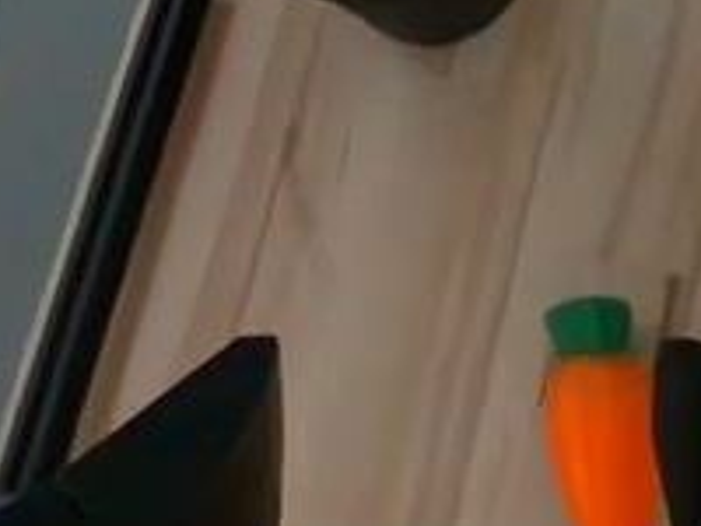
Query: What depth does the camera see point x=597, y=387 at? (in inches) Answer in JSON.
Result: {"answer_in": 15.3}
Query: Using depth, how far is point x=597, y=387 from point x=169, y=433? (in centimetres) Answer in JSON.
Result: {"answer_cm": 32.0}
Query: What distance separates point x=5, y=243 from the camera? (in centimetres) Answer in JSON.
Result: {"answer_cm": 164.5}
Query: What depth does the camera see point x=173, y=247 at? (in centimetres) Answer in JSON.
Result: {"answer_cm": 51.0}
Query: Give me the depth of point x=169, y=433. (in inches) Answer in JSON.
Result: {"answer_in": 3.3}
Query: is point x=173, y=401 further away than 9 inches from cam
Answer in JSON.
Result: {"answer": false}
